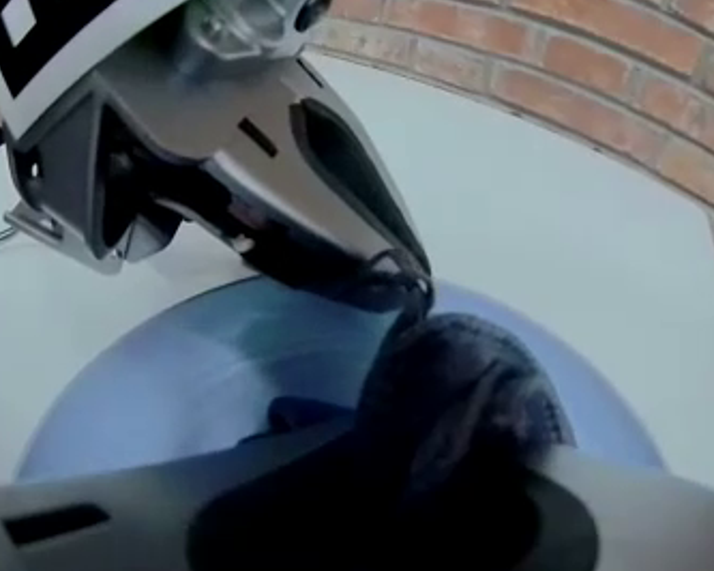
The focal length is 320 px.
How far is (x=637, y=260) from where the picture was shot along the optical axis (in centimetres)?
21.1

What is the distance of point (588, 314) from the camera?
0.182 meters

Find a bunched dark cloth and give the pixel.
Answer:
(449, 404)

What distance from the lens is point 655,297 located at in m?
0.187

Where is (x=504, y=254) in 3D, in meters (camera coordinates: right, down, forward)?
(0.105, -0.021, 0.215)

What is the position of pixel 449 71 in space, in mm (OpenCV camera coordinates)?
(127, -306, 395)

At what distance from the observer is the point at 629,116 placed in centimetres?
27.4

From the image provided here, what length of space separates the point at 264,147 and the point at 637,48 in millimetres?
420

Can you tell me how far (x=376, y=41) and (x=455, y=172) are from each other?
0.329m

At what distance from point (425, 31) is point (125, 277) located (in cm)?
47.0

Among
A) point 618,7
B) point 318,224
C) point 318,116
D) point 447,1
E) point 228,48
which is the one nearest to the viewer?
point 228,48

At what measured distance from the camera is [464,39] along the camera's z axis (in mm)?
350

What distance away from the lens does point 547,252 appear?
217mm

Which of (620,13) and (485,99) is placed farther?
(485,99)

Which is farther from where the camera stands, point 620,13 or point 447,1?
point 447,1

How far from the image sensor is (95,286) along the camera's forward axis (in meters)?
0.197

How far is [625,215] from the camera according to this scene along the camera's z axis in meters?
0.247

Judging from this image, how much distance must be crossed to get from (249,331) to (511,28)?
441mm
